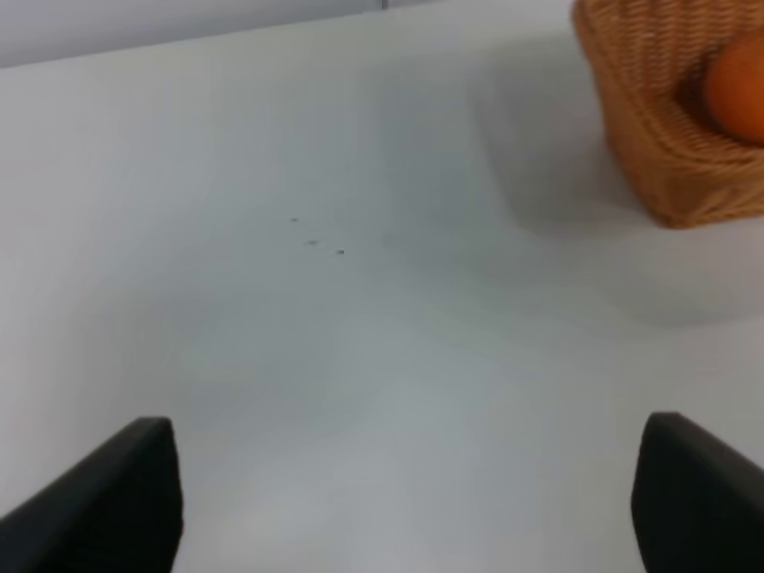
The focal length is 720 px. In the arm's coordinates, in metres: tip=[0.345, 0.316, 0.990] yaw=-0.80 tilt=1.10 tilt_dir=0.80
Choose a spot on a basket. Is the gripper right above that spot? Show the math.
Basket: pixel (651, 131)
Spot straight below the gripper: below the picture
Offset right in the picture ≈ 0.139 m
Offset up in the picture ≈ 0.279 m
Picture right, in the arm's axes = (cos(yaw), sin(yaw)) = (cos(-0.80), sin(-0.80)) = (0.697, -0.717)
Picture up, in the arm's axes = (-sin(yaw), cos(yaw)) = (0.717, 0.697)
Move = offset right × picture right + offset up × picture up = 0.139 × (0.697, -0.717) + 0.279 × (0.717, 0.697) = (0.297, 0.095) m
Target = tip + move = (0.345, 0.316) + (0.297, 0.095) = (0.642, 0.411) m
Length of the move = √(0.297² + 0.095²) = 0.312 m
Lined up (within 0.02 m)? 0.312 ≥ 0.02, so no
